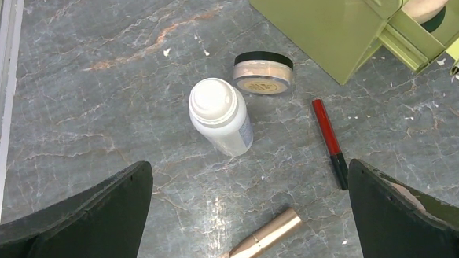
Operator: Compared with the rose-gold tube, does the white bottle at pixel 218,109 need the focus ring turned more toward infinity?
Robot: no
Operator: If each object's y is its pixel distance from the top edge of the image, which is farther from zero, the tan compact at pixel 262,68 or the white bottle at pixel 218,109?
Robot: the white bottle
